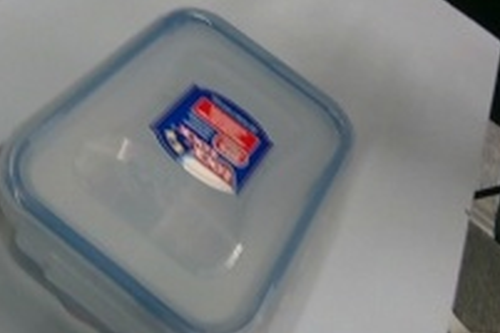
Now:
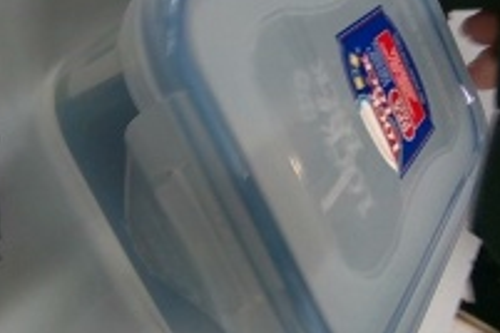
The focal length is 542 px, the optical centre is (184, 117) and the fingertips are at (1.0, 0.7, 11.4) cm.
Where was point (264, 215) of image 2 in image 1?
[106, 261]
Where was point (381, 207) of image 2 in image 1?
[220, 221]
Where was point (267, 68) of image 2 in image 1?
[93, 176]
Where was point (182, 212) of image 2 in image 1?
[67, 279]
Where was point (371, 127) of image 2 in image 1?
[197, 172]
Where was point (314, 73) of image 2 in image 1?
[134, 160]
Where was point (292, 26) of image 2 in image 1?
[109, 141]
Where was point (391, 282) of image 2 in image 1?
[250, 266]
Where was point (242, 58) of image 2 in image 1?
[71, 178]
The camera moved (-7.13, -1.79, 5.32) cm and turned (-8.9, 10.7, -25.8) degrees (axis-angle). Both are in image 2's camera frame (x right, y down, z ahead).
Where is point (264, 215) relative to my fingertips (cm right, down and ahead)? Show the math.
Same point in image 1: (106, 261)
Lens distortion: small
Corrected for the turn = (106, 261) rotated by (8.9, -10.7, 25.8) degrees = (-34, 109)
Parallax in x = -34 − 264 = -298 px
Pixels from centre = -34 − 184 = -218 px
Depth = (focal length × move right − pixels from centre × move ahead) / parallax = (542 × (-7.13) − (-218) × 5.32) / (-298) = (-3864.46 − (-1159.76)) / (-298) = -2704.7 / (-298) = 9.1 cm
Right of the camera = (x − centre x) × depth / focal length = (264 − 184) × 9.1 / 542 = 1.3 cm
Down from the camera = (y − centre y) × depth / focal length = (215 − 117) × 9.1 / 542 = 1.6 cm
From the fingertips = (right, down, depth) − fingertips = (1.3, 1.6, 9.1) − (1.0, 0.7, 11.4) = (0.3, 0.9, -2.3) cm
Between the fingers? yes
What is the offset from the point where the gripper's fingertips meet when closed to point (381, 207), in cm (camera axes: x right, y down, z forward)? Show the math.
Same point in image 1: (220, 221)
Lens distortion: small
Corrected for the turn = (220, 221) rotated by (8.9, -10.7, 25.8) degrees = (92, 122)
Parallax in x = 92 − 381 = -289 px
Pixels from centre = 92 − 184 = -92 px
Depth = (focal length × move right − pixels from centre × move ahead) / parallax = (542 × (-7.13) − (-92) × 5.32) / (-289) = (-3864.46 − (-489.44)) / (-289) = -3375.02 / (-289) = 11.7 cm
Right of the camera = (x − centre x) × depth / focal length = (381 − 184) × 11.7 / 542 = 4.3 cm
Down from the camera = (y − centre y) × depth / focal length = (207 − 117) × 11.7 / 542 = 1.9 cm
From the fingertips = (right, down, depth) − fingertips = (4.3, 1.9, 11.7) − (1.0, 0.7, 11.4) = (3.3, 1.2, 0.3) cm
Between the fingers? maybe
